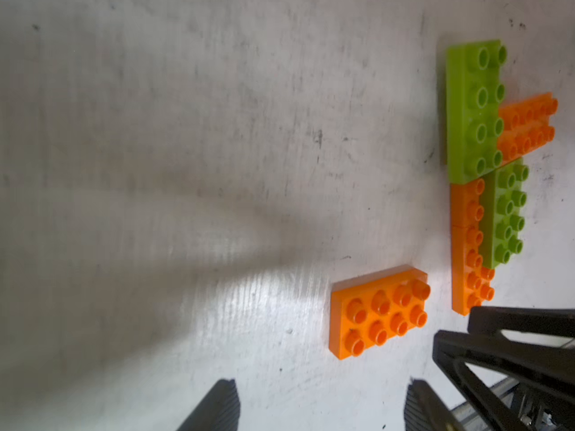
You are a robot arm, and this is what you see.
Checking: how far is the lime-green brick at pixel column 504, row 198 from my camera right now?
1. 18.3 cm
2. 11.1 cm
1.
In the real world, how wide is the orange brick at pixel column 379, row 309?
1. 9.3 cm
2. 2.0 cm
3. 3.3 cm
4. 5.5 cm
3.
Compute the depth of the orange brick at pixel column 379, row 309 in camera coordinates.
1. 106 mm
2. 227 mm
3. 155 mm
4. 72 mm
3.
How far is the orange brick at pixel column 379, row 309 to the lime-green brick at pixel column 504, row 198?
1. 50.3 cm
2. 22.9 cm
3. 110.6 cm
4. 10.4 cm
4.
